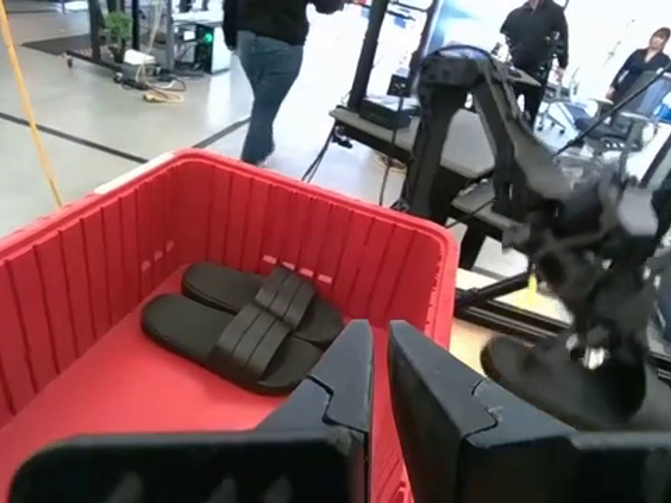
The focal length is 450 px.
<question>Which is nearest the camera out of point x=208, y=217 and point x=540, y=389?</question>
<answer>Point x=540, y=389</answer>
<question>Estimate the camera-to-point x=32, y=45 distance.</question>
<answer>4499 mm</answer>
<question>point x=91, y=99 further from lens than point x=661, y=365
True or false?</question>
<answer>True</answer>
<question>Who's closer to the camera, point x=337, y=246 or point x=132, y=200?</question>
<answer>Point x=132, y=200</answer>
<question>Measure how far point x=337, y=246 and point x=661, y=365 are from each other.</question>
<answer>640 mm</answer>
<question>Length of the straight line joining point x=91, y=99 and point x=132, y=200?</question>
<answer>3780 mm</answer>
